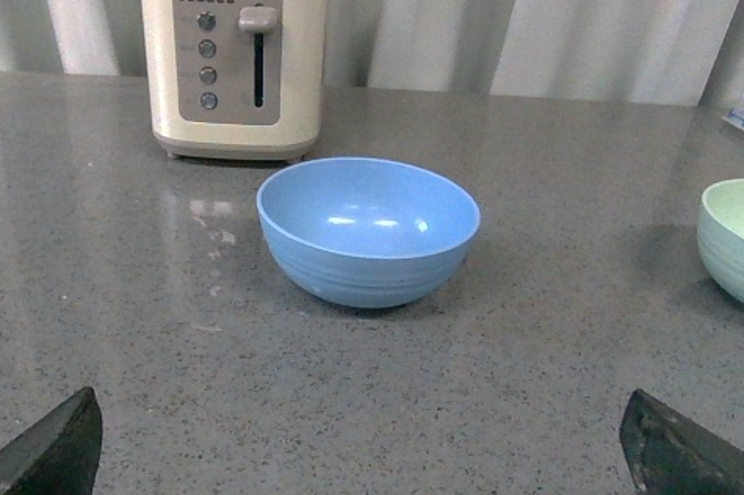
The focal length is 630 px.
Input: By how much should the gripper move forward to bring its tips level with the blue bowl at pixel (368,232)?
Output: 32.3 centimetres
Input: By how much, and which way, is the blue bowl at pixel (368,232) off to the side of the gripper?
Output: 4.2 centimetres right
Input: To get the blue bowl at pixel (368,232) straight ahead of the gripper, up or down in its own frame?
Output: down
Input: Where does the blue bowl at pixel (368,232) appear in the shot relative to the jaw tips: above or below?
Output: above
